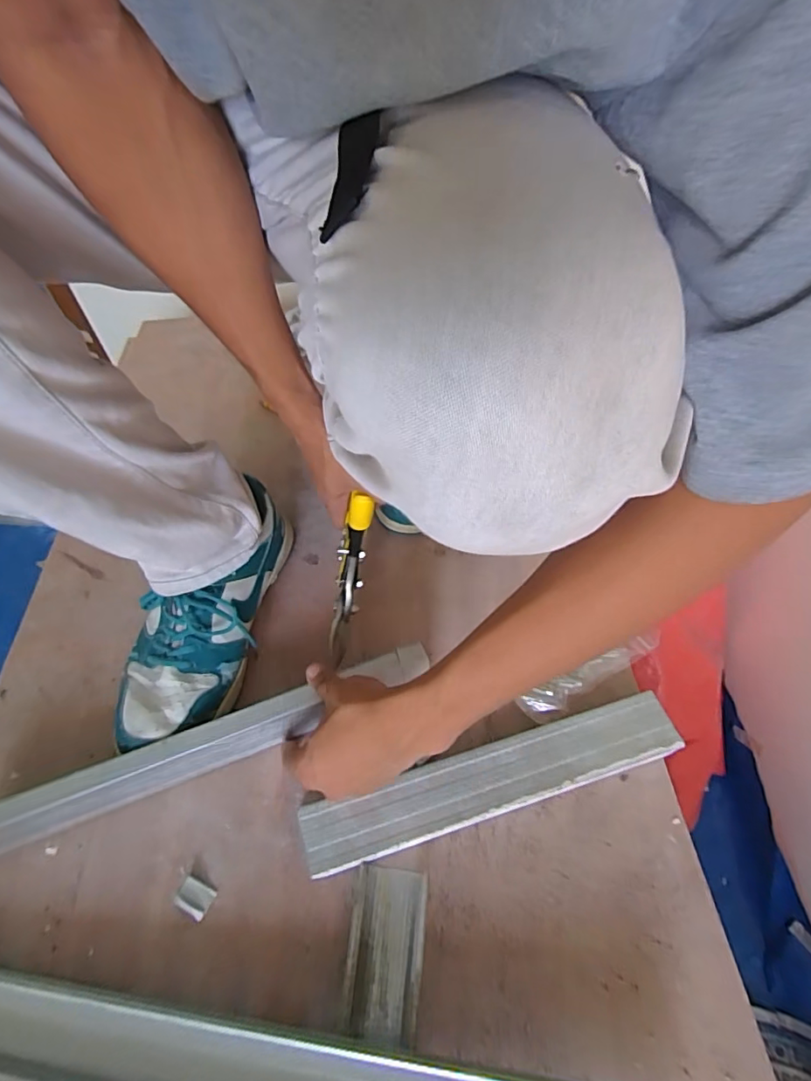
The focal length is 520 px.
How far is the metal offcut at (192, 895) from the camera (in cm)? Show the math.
Opposite edges: (205, 881), (185, 915)
Physical size ≈ 2.9 cm
Apparent size = √((205 − 185)² + (915 − 881)²) = 39 px
Distance from the camera = focal length × physical size ÷ apparent size = 520 × 2.9 ÷ 39 = 38.7 cm
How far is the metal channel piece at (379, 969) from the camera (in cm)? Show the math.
Opposite edges: (393, 867), (376, 1045)
Physical size ≈ 12.2 cm
Apparent size = √((393 − 376)² + (1045 − 867)²) = 179 px
Distance from the camera = focal length × physical size ÷ apparent size = 520 × 12.2 ÷ 179 = 35.4 cm
